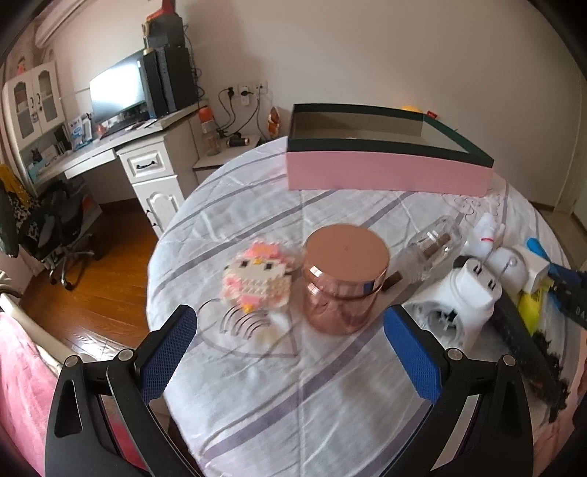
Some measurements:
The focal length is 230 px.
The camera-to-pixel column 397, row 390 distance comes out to 9.3 centimetres.
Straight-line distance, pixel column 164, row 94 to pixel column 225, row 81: 38.7 centimetres.
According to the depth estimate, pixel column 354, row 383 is 10.1 centimetres from the camera.
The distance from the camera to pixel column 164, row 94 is 79.6 centimetres.
